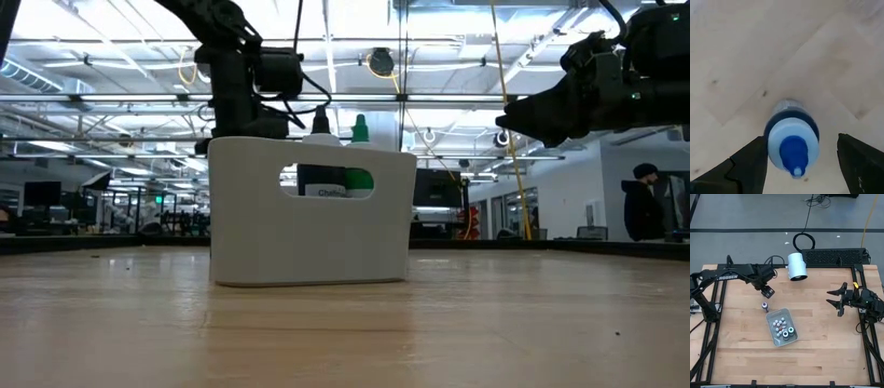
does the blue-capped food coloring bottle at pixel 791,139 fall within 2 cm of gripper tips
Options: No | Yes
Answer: Yes
